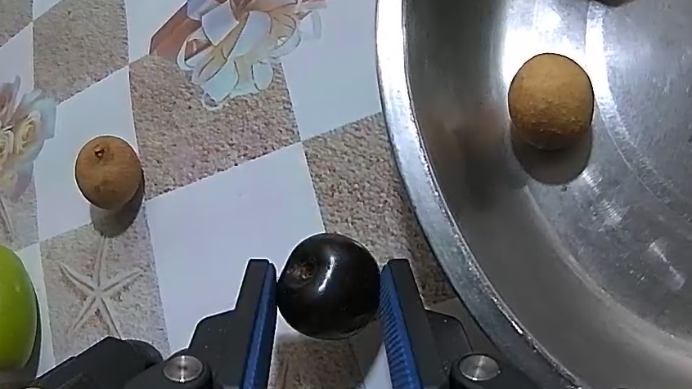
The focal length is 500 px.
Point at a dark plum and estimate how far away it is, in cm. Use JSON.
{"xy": [330, 297], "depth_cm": 11.6}
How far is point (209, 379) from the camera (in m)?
0.077
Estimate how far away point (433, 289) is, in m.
0.136
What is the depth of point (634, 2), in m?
0.134
